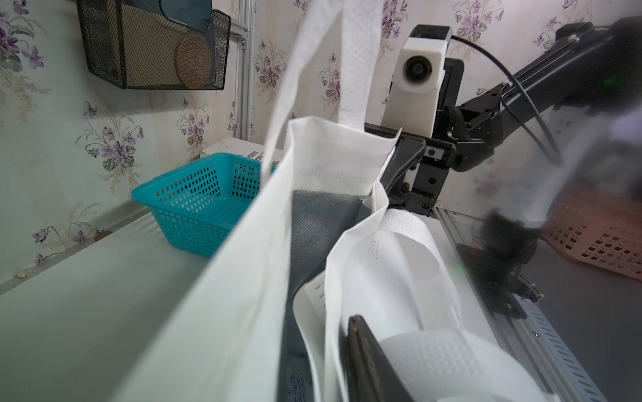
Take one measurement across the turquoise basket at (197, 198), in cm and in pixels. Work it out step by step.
Actual span: about 24.7 cm
Edge pixels: (162, 231), (249, 158)
Span in the image = sqrt((249 - 162)^2 + (231 - 158)^2) = 114 px
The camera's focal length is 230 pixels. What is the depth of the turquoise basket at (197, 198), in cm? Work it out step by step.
Depth = focal length * actual span / span in the image = 230 * 24.7 / 114 = 49.8 cm
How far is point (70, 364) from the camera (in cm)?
24.5
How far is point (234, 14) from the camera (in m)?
0.67
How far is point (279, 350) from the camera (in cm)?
9.0
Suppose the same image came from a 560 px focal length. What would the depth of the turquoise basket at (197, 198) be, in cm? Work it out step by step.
Depth = focal length * actual span / span in the image = 560 * 24.7 / 114 = 121.3 cm
